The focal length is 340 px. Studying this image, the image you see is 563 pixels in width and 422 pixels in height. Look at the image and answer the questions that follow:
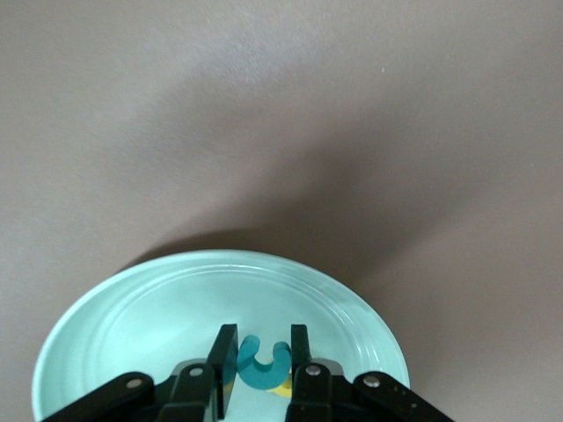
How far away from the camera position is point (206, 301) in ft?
0.59

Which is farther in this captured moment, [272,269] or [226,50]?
[272,269]

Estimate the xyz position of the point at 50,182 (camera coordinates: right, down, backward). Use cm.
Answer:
(-11.4, -1.6, -16.5)

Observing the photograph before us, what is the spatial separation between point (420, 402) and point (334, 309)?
0.08 meters

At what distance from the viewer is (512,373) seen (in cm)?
22.0

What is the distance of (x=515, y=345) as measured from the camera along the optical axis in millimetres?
213

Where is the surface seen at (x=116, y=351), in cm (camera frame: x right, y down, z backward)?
(-9.3, 7.6, -18.8)

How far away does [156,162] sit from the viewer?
0.17 metres

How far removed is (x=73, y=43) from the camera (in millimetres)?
148

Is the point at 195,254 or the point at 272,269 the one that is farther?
the point at 272,269

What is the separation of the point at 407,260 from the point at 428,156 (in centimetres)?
5.8

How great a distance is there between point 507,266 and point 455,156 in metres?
0.08

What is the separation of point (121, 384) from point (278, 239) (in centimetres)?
9.7

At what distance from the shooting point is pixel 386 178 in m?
0.17

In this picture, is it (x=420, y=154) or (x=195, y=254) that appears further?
(x=420, y=154)

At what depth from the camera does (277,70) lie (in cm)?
15.7

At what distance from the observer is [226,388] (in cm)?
13.5

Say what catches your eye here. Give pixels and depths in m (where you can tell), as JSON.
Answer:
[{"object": "yellow letter", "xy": [283, 389]}, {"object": "green plate", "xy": [114, 303], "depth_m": 0.172}]
